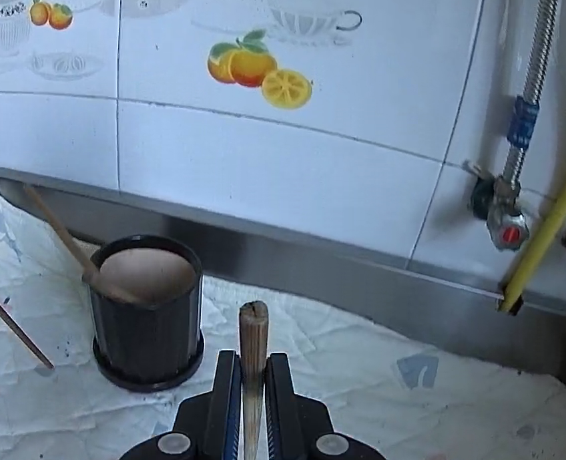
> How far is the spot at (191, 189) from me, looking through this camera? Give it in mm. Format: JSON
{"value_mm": 430}
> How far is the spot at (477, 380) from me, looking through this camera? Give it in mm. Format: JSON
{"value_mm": 391}
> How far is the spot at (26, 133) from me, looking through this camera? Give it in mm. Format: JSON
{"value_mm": 433}
